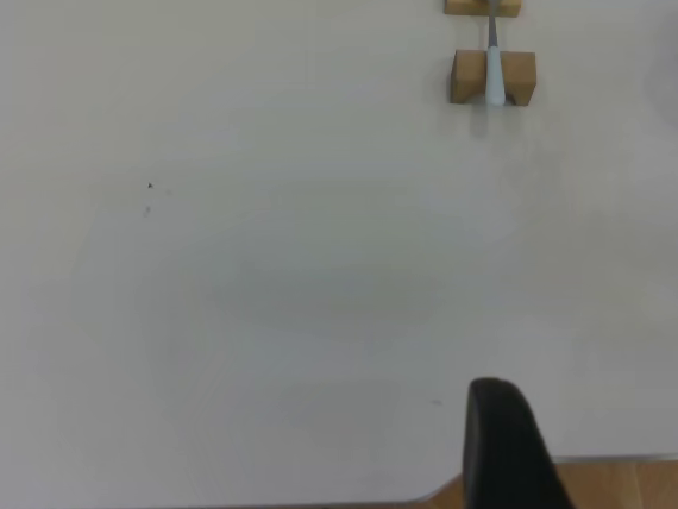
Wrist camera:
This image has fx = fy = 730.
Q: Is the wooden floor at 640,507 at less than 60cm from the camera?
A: No.
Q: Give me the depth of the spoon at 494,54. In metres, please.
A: 0.552m.
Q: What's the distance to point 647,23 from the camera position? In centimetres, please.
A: 61.4cm.
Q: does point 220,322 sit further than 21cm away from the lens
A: Yes.
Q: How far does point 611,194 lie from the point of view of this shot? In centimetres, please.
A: 54.1cm.
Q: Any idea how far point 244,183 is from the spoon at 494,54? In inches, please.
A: 8.3in.
